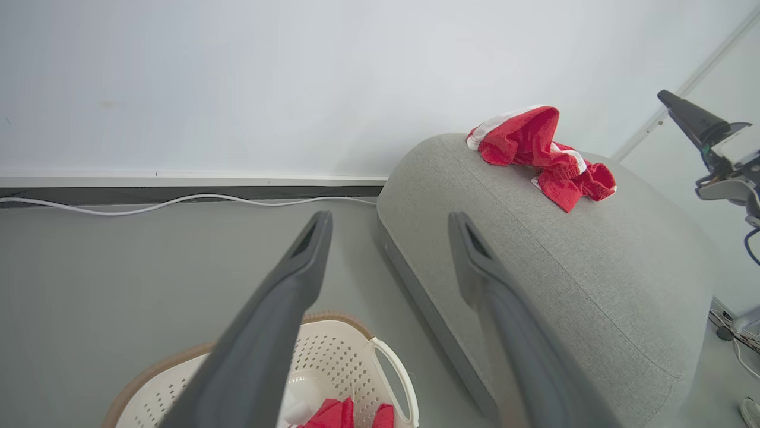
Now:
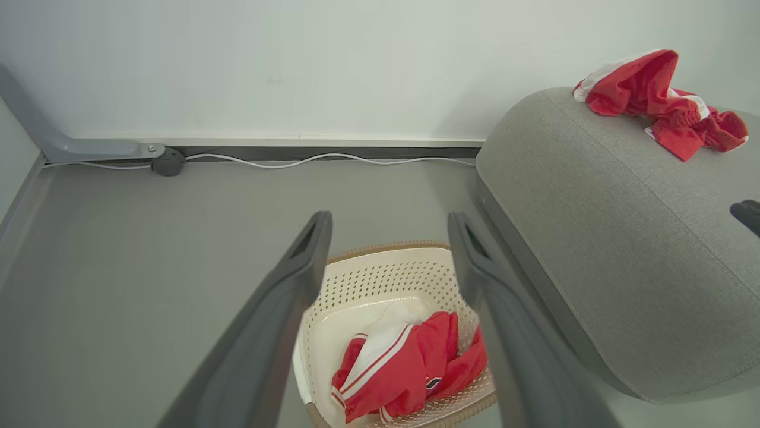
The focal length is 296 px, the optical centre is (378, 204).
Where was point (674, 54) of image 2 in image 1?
[556, 111]
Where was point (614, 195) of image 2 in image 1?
[508, 249]
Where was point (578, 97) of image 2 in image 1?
[471, 146]
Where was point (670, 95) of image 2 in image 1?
[552, 149]
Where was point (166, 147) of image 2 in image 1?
out of view
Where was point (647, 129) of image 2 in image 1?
[533, 180]
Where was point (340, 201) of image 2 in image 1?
[212, 256]
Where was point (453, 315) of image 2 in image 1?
[348, 402]
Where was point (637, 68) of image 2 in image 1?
[524, 122]
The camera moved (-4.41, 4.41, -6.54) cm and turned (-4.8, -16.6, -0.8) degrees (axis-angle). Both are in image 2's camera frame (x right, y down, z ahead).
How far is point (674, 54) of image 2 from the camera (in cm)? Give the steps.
Match in image 1: (556, 111)
Lens distortion: too large to triangulate
Depth ≈ 36.1 cm
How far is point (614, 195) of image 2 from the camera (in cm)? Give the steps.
Match in image 1: (508, 249)
Lens distortion: small
With the camera's turn undone = (508, 249) rotated by (4.8, 16.6, 0.8) degrees = (626, 233)
Shift in y = 233 - 195 = 38 px
Pixels from centre = 233 - 204 = 29 px
Depth = (focal length × move down - pixels from centre × move ahead) / shift = (296 × 4.41 - 29 × (-6.54)) / 38 = (1305.36 - (-189.66)) / 38 = 1495.02 / 38 = 39.3 cm
